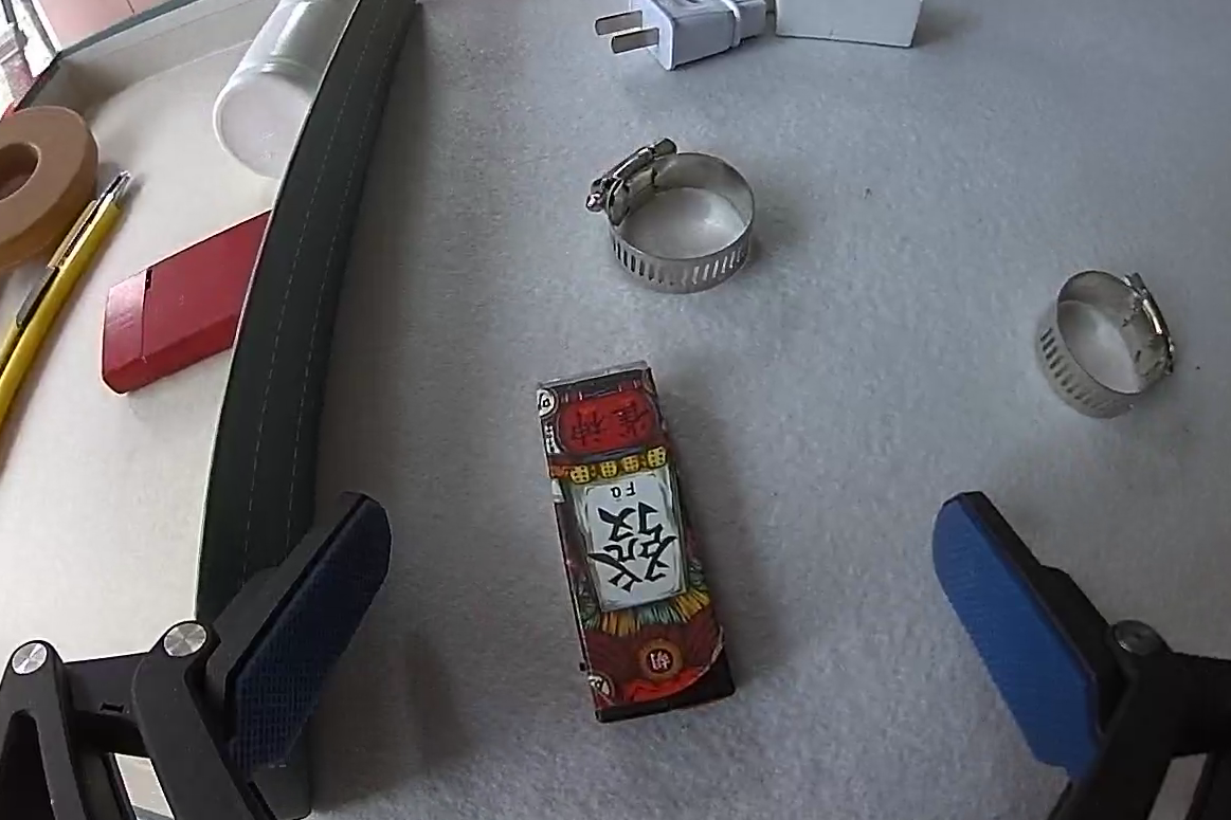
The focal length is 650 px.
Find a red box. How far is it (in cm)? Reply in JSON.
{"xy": [179, 301], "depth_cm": 13.5}
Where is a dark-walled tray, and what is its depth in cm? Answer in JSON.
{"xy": [306, 226], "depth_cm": 13.5}
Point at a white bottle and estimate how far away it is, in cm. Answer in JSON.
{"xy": [285, 68], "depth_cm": 14.7}
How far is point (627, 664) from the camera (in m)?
0.097
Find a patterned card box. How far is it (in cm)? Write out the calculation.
Position in the image: (639, 544)
Endpoints: (562, 556), (691, 529)
Apparent size = sqrt((691 - 562)**2 + (556 - 529)**2) = 132 px
Physical size ~ 2.3 cm
Distance from the camera = focal length * physical size / apparent size = 650 * 2.3 / 132 = 11.3 cm
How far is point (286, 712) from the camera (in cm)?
6.5
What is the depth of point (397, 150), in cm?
18.4
